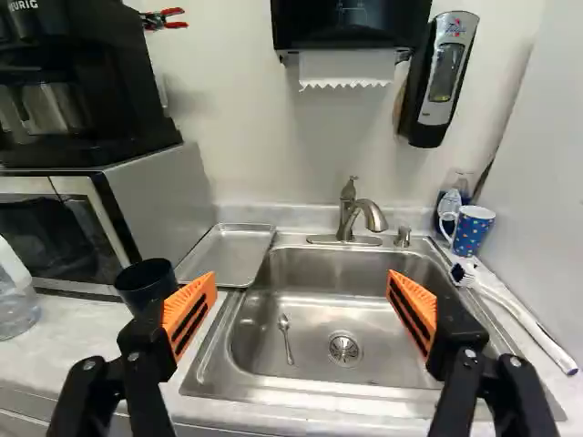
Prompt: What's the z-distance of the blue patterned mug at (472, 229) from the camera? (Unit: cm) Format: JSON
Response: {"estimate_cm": 56.9}

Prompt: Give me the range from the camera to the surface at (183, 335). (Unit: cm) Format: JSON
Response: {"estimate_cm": 13.1}

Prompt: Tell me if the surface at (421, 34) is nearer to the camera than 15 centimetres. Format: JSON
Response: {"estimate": false}

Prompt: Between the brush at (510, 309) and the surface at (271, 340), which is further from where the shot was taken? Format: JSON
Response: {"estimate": "surface at (271, 340)"}

